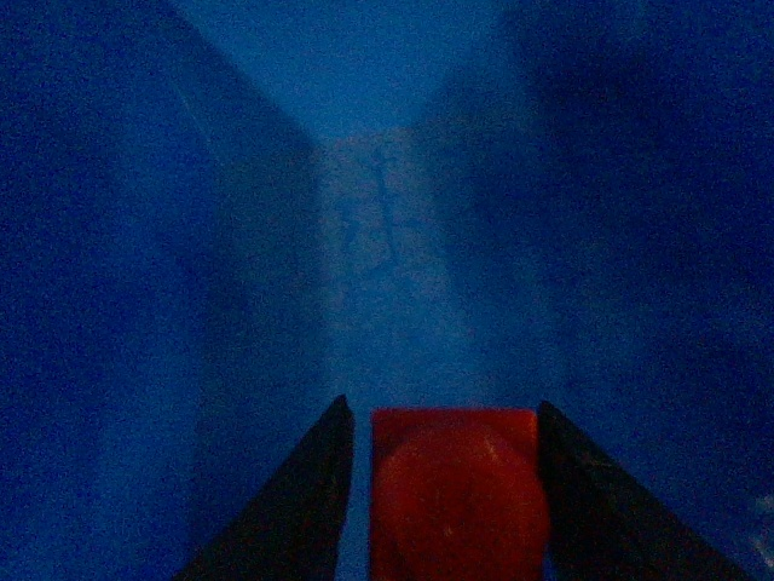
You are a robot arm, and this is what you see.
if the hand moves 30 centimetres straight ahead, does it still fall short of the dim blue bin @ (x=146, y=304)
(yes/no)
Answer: No
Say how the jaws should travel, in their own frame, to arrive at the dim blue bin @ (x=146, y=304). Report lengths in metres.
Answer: Left 0.137 metres, down 0.055 metres and forward 0.134 metres
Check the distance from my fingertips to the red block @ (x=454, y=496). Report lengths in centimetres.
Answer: 2.7 centimetres
